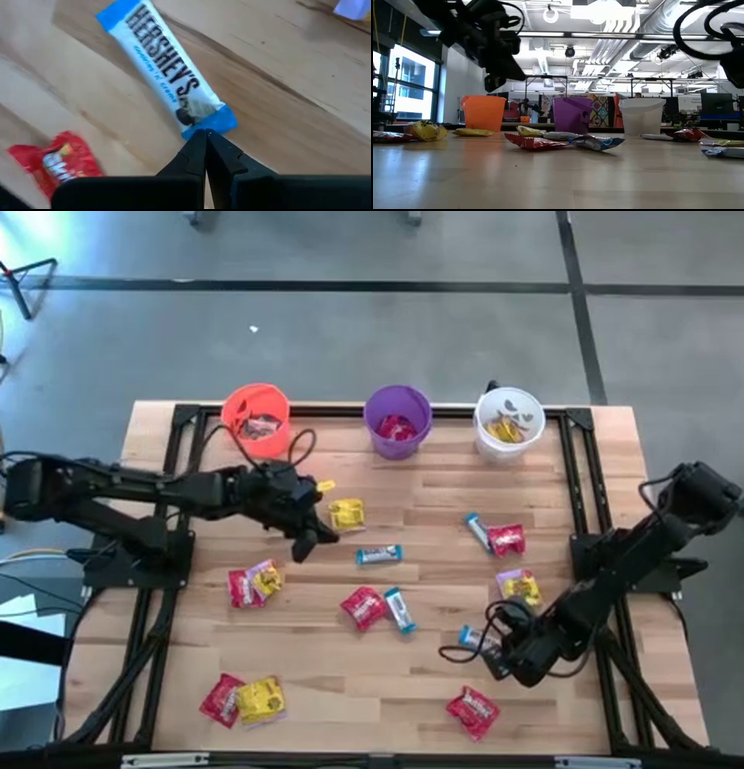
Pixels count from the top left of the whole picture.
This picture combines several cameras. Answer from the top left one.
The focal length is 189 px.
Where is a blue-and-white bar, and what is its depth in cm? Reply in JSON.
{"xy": [168, 74], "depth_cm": 10.3}
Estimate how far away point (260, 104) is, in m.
0.104
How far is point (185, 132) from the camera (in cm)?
10.9
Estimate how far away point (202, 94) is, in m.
0.102
